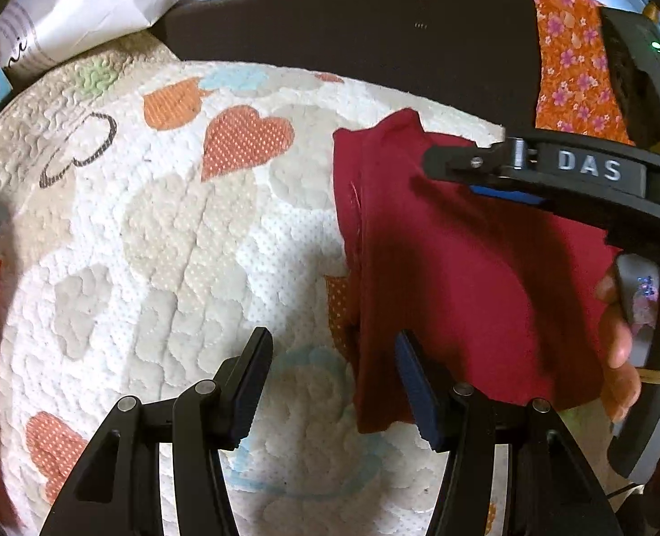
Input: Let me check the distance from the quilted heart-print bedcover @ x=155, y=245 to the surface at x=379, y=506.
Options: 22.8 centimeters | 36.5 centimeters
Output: 22.8 centimeters
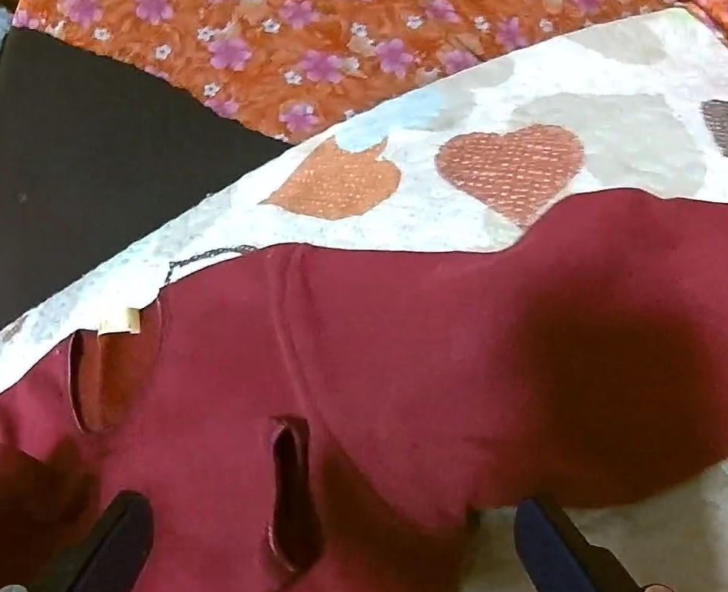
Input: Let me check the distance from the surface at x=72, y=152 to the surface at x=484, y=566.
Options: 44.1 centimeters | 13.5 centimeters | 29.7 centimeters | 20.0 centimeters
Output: 44.1 centimeters
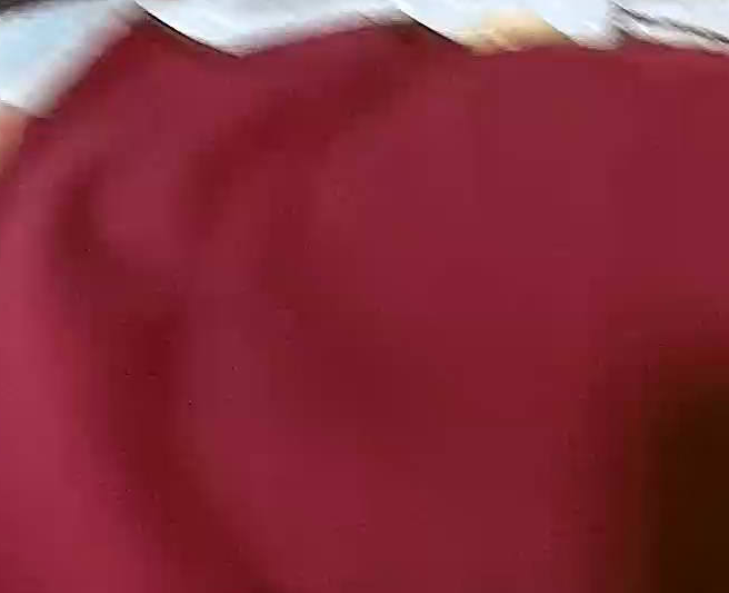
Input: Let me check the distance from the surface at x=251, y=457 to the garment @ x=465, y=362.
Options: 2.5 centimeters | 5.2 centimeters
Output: 5.2 centimeters
